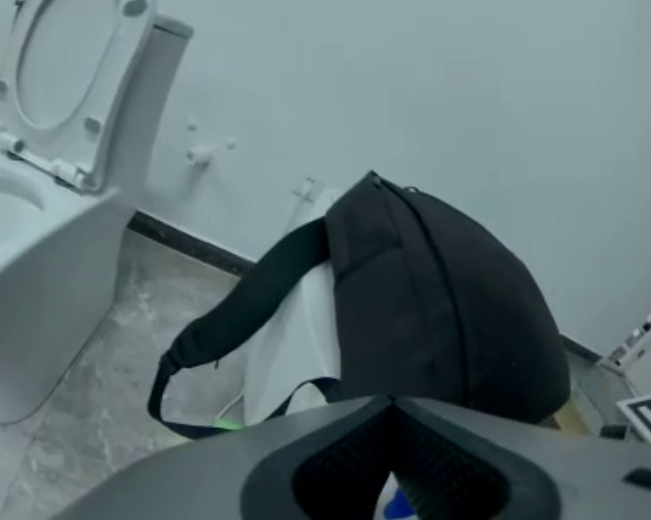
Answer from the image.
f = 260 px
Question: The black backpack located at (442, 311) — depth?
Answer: about 19.2 centimetres

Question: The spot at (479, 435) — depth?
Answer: about 6.1 centimetres

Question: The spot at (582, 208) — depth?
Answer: about 77.9 centimetres

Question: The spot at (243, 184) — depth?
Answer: about 87.9 centimetres

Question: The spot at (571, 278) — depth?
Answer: about 94.8 centimetres

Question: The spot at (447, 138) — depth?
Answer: about 74.5 centimetres

